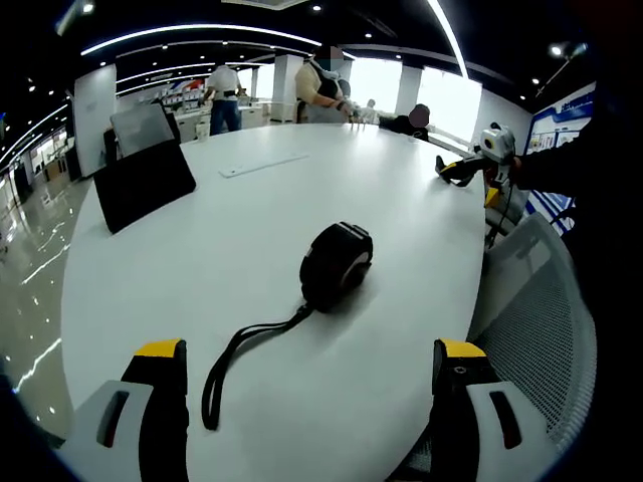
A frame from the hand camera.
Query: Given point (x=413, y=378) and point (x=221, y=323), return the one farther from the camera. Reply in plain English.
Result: Of the pair point (x=413, y=378) and point (x=221, y=323), the one farther out is point (x=221, y=323).
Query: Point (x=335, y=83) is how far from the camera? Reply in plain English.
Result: In camera coordinates, point (x=335, y=83) has a depth of 1.325 meters.
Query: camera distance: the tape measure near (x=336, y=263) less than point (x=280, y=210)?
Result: yes
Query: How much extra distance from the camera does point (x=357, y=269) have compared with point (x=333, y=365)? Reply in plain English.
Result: The depth offset of point (x=357, y=269) relative to point (x=333, y=365) is 0.041 meters.
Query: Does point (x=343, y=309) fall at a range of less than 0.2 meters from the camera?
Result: no
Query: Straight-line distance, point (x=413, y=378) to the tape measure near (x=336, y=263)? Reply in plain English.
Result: The actual distance between point (x=413, y=378) and the tape measure near (x=336, y=263) is close to 0.148 meters.
